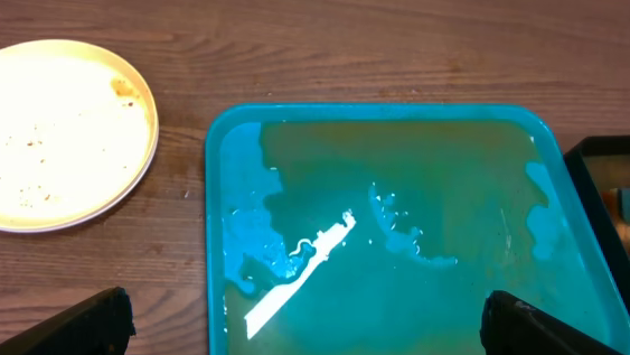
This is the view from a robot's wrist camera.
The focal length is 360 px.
1. Determine whether the spot at pixel (1, 7) is positioned at a distance of less than 30 cm from the camera.
A. Yes
B. No
B
2. Determine whether the spot at pixel (223, 351) is positioned at a distance of less than 40 cm from the camera.
A. No
B. Yes
B
3. Determine whether the spot at pixel (410, 222) is positioned at a distance of less than 20 cm from the camera.
A. Yes
B. No
B
